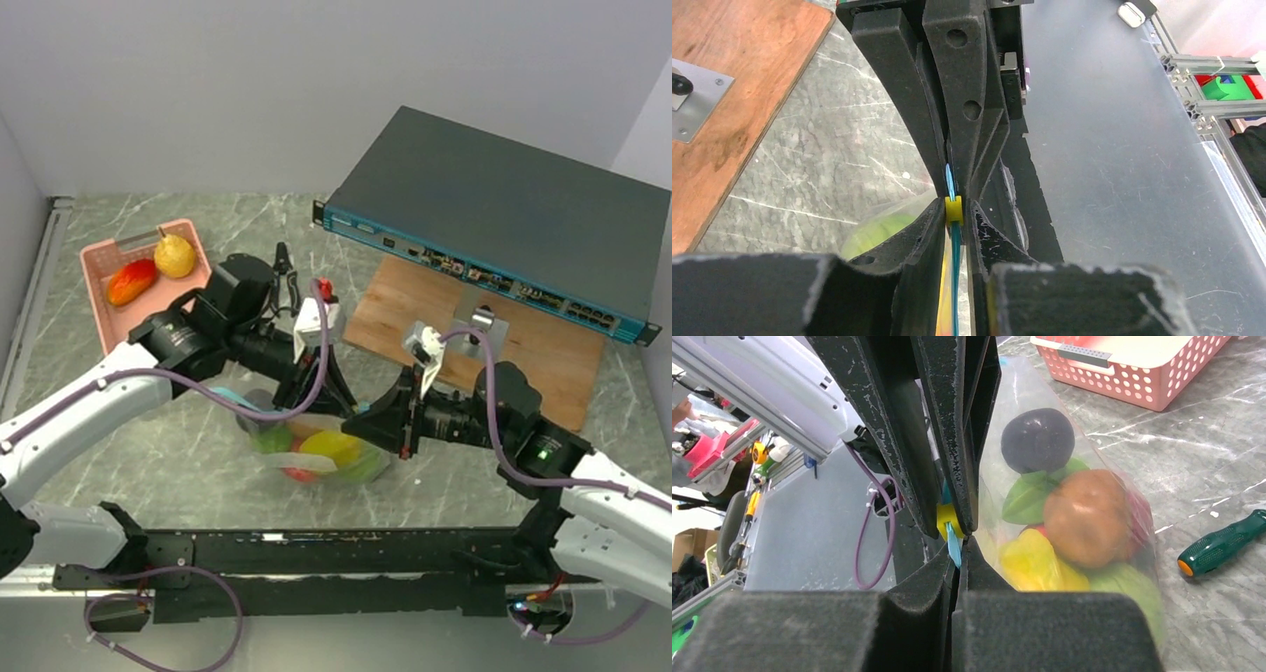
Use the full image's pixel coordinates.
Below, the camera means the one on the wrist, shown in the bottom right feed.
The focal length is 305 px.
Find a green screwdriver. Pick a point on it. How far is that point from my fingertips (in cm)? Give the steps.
Where the fingertips would meet: pixel (962, 540), depth ≈ 14.9 cm
Green screwdriver: pixel (1221, 546), depth ≈ 26.4 cm
Forward = object depth − fingertip depth = 26.4 − 14.9 = 11.5 cm
Right of the fingertips ≈ 22.4 cm
Down from the fingertips ≈ 2.0 cm
Straight-line distance = √(forward² + right² + down²) = √(11.5² + 22.4² + 2.0²) = 25.3 cm
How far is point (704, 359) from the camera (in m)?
0.523
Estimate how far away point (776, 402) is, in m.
0.649
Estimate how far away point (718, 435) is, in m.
1.147
